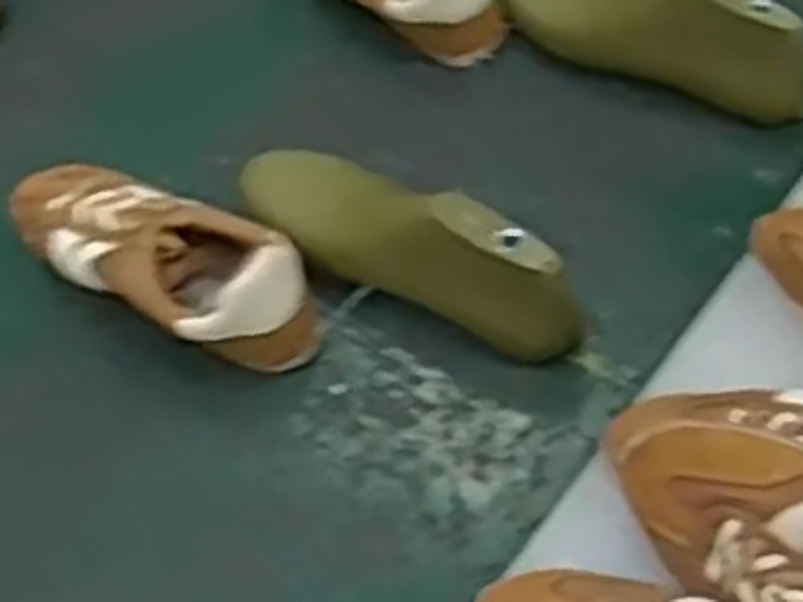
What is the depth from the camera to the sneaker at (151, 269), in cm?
79.3
